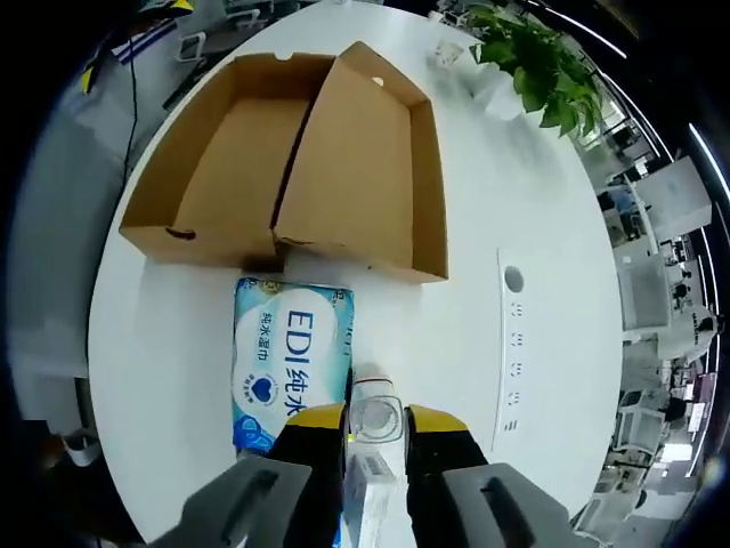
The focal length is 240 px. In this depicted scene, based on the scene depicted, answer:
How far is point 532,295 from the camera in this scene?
320mm

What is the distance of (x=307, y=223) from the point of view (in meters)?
0.162

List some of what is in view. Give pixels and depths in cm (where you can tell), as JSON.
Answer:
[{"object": "small clear bottle", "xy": [374, 413]}, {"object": "shoe box", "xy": [291, 171]}, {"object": "wipes pack", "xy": [288, 367], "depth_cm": 15.1}, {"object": "counter", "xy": [536, 207], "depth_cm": 37.1}]

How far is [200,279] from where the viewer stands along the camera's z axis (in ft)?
0.654

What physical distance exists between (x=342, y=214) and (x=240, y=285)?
0.101 meters

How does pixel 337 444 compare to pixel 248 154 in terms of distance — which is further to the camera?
pixel 248 154

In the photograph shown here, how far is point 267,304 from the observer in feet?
0.520

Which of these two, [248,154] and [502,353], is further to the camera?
[502,353]

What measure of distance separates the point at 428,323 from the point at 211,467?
29.8 centimetres

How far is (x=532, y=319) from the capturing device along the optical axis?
0.312 meters

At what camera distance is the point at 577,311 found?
36.2cm

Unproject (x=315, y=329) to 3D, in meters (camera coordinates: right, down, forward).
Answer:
(-0.043, 0.025, 0.165)

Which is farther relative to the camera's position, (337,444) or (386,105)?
(386,105)

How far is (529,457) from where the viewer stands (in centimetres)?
27.4

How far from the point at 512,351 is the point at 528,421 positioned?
12.9 centimetres

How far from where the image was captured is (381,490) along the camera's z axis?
0.509ft

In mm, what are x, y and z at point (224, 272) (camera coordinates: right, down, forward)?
(-154, -22, 209)

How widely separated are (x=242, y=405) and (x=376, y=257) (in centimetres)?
14.2
